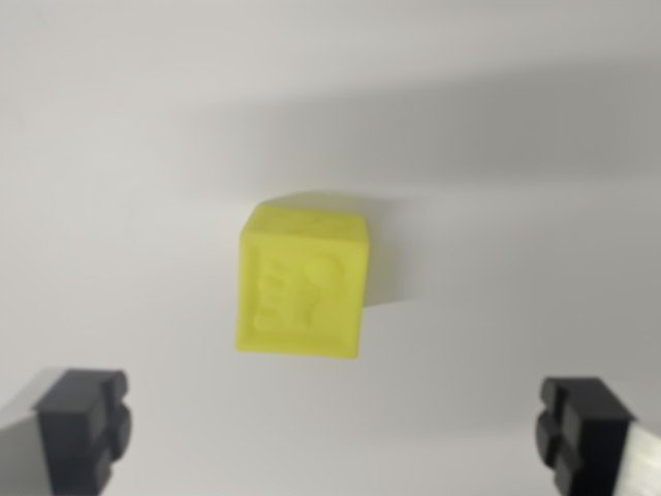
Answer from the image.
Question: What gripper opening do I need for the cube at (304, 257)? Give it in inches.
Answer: 2.1 in

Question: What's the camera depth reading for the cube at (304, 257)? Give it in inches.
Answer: 8.7 in

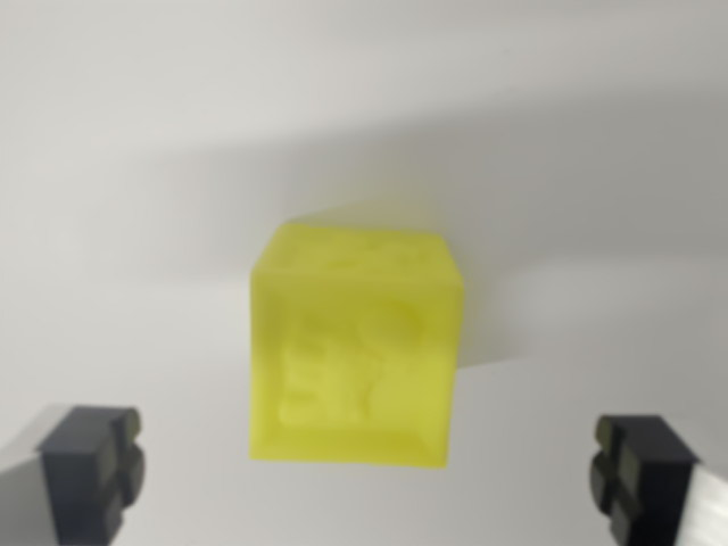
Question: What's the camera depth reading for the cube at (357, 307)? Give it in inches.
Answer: 5.8 in

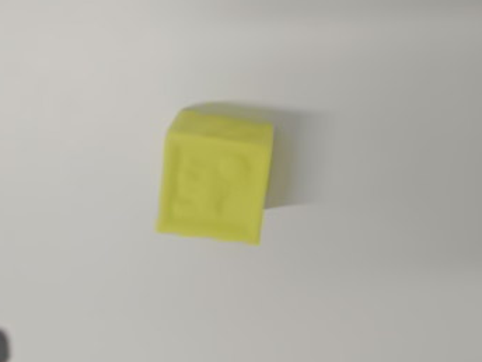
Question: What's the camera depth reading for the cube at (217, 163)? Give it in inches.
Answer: 14.1 in

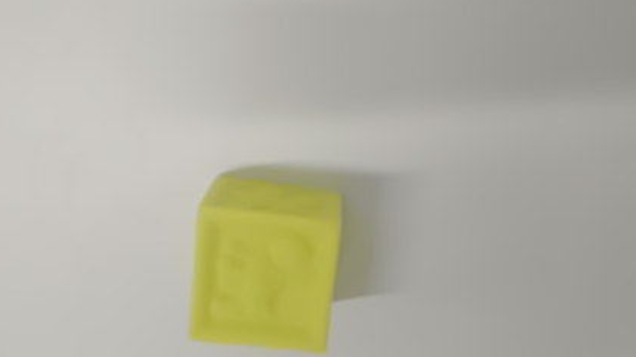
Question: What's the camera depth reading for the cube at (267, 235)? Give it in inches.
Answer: 11.4 in

